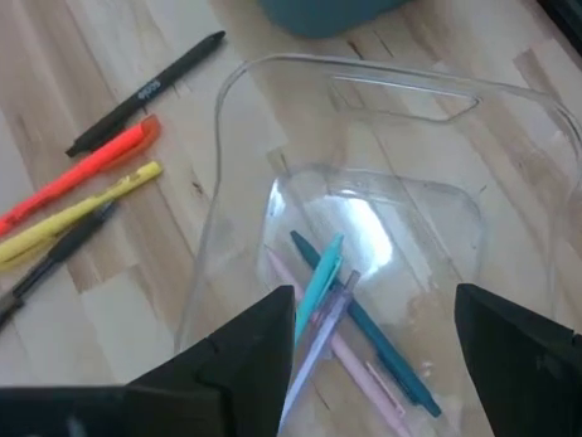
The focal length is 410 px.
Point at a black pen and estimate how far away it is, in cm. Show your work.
Position in the image: (110, 126)
Edge pixels: (71, 157), (224, 34)
Apparent size = sqrt((224 - 71)^2 + (157 - 34)^2) = 196 px
True size ≈ 14.4 cm
Depth = focal length * true size / apparent size = 410 * 14.4 / 196 = 30.1 cm
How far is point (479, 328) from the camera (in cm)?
9.1
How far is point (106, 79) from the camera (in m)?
0.306
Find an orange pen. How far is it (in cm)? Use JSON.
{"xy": [131, 142], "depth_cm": 28.8}
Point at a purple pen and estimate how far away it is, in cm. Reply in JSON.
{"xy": [342, 291], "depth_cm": 25.5}
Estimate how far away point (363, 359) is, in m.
0.260
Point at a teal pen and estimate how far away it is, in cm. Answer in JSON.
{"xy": [325, 272], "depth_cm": 25.1}
